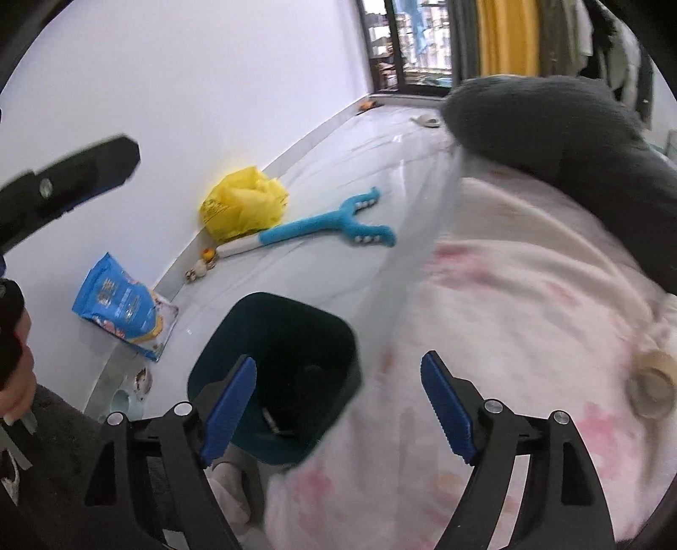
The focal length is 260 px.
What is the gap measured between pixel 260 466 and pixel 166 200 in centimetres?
87.3

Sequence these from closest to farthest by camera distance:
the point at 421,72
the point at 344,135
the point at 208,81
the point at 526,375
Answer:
the point at 526,375, the point at 208,81, the point at 344,135, the point at 421,72

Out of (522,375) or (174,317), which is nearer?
(522,375)

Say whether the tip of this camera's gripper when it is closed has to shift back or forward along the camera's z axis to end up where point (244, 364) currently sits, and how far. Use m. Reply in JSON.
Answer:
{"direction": "back", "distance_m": 0.031}

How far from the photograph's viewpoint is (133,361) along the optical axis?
2.327 feet

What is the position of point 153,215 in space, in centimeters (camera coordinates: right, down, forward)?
(-63.6, -24.2, 71.1)

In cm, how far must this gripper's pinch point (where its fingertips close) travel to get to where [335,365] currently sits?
43.9

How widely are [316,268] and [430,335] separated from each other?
658mm

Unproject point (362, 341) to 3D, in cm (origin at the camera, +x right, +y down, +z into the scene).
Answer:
(6.0, 13.5, 62.7)

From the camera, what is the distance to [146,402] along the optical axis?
0.616 metres

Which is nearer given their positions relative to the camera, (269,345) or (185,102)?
(269,345)

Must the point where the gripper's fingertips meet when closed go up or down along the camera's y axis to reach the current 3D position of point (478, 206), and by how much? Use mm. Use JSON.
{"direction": "up", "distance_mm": 101}

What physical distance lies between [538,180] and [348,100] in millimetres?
1769

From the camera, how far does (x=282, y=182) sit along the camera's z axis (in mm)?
1158

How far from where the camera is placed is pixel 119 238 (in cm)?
61.5

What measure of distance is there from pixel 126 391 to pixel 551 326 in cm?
102.1

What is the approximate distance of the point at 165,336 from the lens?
0.729 meters

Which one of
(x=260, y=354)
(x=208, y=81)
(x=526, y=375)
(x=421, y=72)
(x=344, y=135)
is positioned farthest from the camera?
(x=421, y=72)

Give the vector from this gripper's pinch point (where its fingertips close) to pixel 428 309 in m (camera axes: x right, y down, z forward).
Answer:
(0.060, -0.021, 0.039)

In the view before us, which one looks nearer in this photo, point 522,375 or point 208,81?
point 522,375

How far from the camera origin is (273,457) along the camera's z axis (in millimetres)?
277

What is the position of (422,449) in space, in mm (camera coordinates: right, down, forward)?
(43, 84, 110)

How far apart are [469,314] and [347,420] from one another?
0.388 ft

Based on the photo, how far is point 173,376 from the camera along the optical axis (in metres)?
0.659

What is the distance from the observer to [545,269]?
144 millimetres

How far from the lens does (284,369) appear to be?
0.570m

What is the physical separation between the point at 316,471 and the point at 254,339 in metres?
0.335
